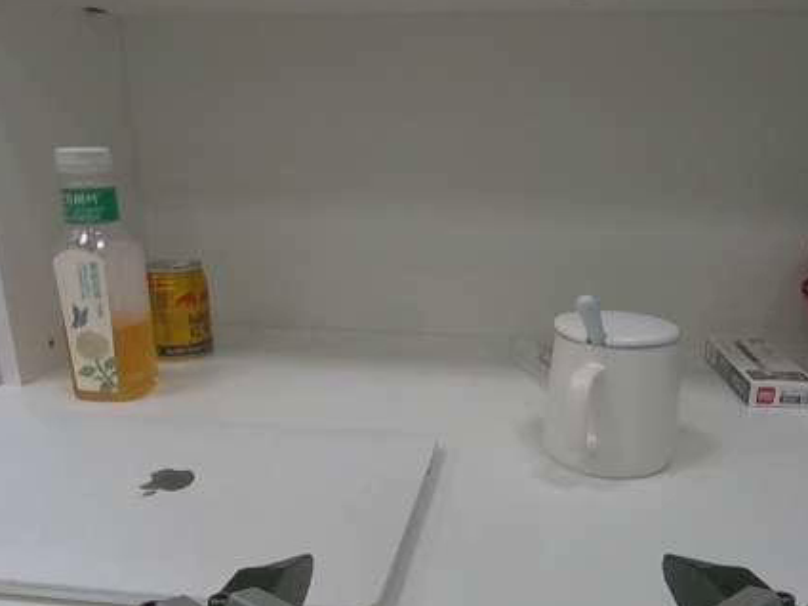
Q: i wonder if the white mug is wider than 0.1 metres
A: nope
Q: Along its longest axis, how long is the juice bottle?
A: 0.199 metres, roughly.
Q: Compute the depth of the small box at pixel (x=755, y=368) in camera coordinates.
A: Close to 0.655 metres.
